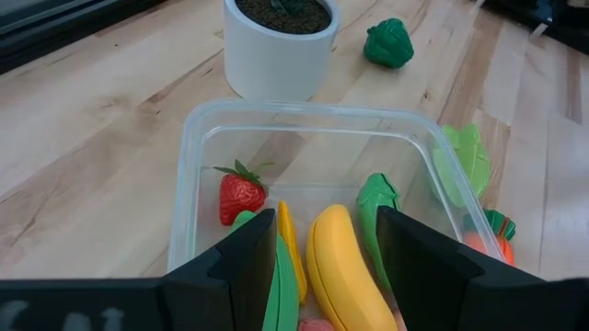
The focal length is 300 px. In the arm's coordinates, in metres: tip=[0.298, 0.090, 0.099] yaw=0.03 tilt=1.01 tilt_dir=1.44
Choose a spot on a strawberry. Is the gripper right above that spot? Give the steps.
Strawberry: pixel (242, 189)
Going straight down, the gripper lands at: (288, 273)
Error right in the picture ≈ -0.029 m
Error up in the picture ≈ 0.051 m
Picture right, in the arm's axes = (cos(yaw), sin(yaw)) = (cos(0.03), sin(0.03)) = (1.000, 0.030)
Picture up, in the arm's axes = (-sin(yaw), cos(yaw)) = (-0.030, 1.000)
Move = error right × picture right + error up × picture up = -0.029 × (1.000, 0.030) + 0.051 × (-0.030, 1.000) = (-0.031, 0.050) m
Goal = tip + move = (0.298, 0.090) + (-0.031, 0.050) = (0.267, 0.140) m
Distance to move = √((-0.031)² + 0.050²) = 0.059 m
Lined up (within 0.02 m)? 0.059 ≥ 0.02, so no
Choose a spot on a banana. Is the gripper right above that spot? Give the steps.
Banana: pixel (351, 299)
Going straight down, the gripper lands at: (288, 273)
Error right in the picture ≈ 0.036 m
Error up in the picture ≈ -0.010 m
Picture right, in the arm's axes = (cos(yaw), sin(yaw)) = (cos(0.03), sin(0.03)) = (1.000, 0.030)
Picture up, in the arm's axes = (-sin(yaw), cos(yaw)) = (-0.030, 1.000)
Move = error right × picture right + error up × picture up = 0.036 × (1.000, 0.030) + (-0.010) × (-0.030, 1.000) = (0.036, -0.009) m
Goal = tip + move = (0.298, 0.090) + (0.036, -0.009) = (0.334, 0.081) m
Distance to move = √(0.036² + (-0.009)²) = 0.037 m
Lined up (within 0.02 m)? 0.037 ≥ 0.02, so no
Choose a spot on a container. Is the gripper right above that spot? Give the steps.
Container: pixel (277, 60)
Going straight down, the gripper lands at: (288, 273)
Error right in the picture ≈ -0.016 m
Error up in the picture ≈ 0.156 m
Picture right, in the arm's axes = (cos(yaw), sin(yaw)) = (cos(0.03), sin(0.03)) = (1.000, 0.030)
Picture up, in the arm's axes = (-sin(yaw), cos(yaw)) = (-0.030, 1.000)
Move = error right × picture right + error up × picture up = -0.016 × (1.000, 0.030) + 0.156 × (-0.030, 1.000) = (-0.021, 0.156) m
Goal = tip + move = (0.298, 0.090) + (-0.021, 0.156) = (0.277, 0.246) m
Distance to move = √((-0.021)² + 0.156²) = 0.157 m
Lined up (within 0.02 m)? 0.157 ≥ 0.02, so no
